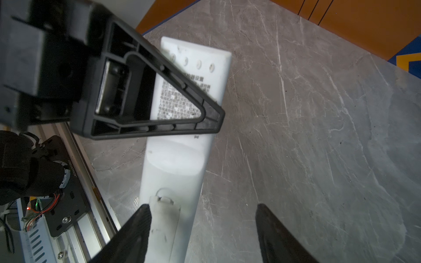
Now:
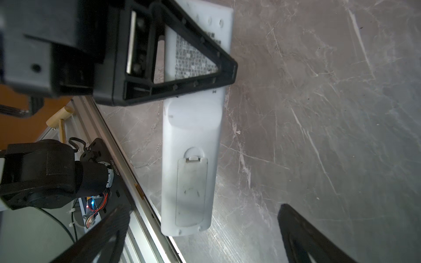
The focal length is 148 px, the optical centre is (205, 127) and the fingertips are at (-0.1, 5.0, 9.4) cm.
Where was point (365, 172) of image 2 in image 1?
[276, 187]
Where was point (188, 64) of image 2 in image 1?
[171, 105]
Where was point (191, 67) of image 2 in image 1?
[174, 109]
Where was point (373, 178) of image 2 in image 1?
[280, 192]
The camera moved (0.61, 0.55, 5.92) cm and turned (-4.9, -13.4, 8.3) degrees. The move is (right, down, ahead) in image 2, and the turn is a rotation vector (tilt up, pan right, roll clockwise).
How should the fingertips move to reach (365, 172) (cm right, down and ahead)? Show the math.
In image 1: (276, 187)
Lens distortion: small
Without the rotation = (276, 187) rotated by (4.9, 13.4, -8.3) degrees = (330, 166)
Parallax in x = 330 − 365 = -35 px
Pixels from centre = 330 − 205 = 125 px
Depth = (focal length × move right − pixels from centre × move ahead) ÷ parallax = (148 × 0.61 − 125 × 5.92) ÷ (-35) = (90.28 − 740) ÷ (-35) = -649.72 ÷ (-35) = 18.6 cm
Right of the camera ≈ 20.3 cm
Down from the camera ≈ 5.3 cm
Offset = (right, down, depth) − fingertips = (20.3, 5.3, 18.6) − (-0.1, 5.0, 9.4) = (20.4, 0.3, 9.2) cm
Between the fingers? no
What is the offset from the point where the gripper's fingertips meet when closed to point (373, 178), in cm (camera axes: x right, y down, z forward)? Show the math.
In image 1: (280, 192)
Lens distortion: small
Without the rotation = (280, 192) rotated by (4.9, 13.4, -8.3) degrees = (336, 172)
Parallax in x = 336 − 373 = -37 px
Pixels from centre = 336 − 205 = 131 px
Depth = (focal length × move right − pixels from centre × move ahead) ÷ parallax = (148 × 0.61 − 131 × 5.92) ÷ (-37) = (90.28 − 775.52) ÷ (-37) = -685.24 ÷ (-37) = 18.5 cm
Right of the camera ≈ 21.1 cm
Down from the camera ≈ 6.0 cm
Offset = (right, down, depth) − fingertips = (21.1, 6.0, 18.5) − (-0.1, 5.0, 9.4) = (21.2, 1.0, 9.1) cm
Between the fingers? no
